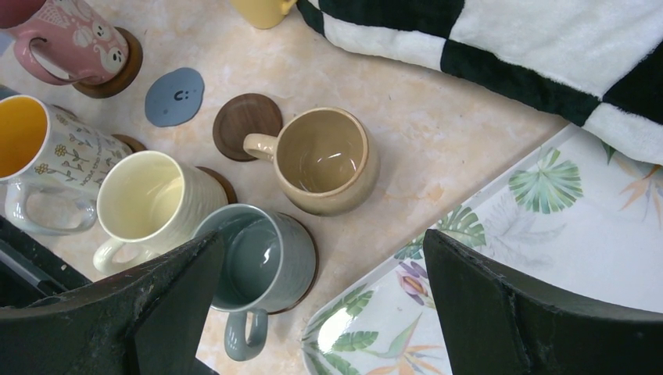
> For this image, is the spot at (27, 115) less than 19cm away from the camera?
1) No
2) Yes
1) No
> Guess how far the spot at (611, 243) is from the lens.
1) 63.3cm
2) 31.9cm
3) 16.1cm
2) 31.9cm
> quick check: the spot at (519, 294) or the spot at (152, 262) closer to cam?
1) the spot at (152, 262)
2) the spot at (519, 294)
2) the spot at (519, 294)
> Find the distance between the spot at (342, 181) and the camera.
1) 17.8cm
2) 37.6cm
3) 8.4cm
2) 37.6cm
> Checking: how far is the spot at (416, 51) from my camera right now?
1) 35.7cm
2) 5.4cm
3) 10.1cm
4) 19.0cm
1) 35.7cm
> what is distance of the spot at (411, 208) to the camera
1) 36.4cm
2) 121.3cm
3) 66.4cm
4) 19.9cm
1) 36.4cm
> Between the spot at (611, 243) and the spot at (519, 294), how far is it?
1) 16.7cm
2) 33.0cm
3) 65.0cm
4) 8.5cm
2) 33.0cm
